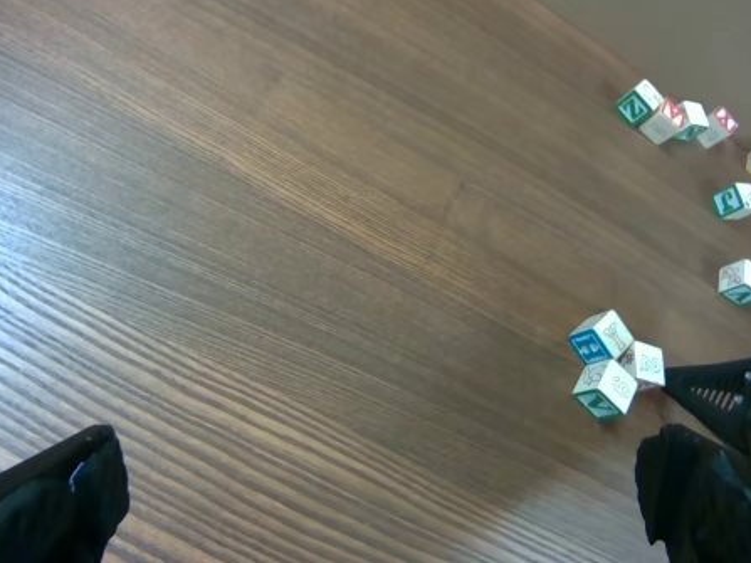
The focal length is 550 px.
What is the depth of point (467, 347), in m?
0.387
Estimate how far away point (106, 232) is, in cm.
31.6
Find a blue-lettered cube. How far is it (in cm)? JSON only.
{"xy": [600, 338], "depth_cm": 40.4}
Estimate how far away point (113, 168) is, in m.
0.332
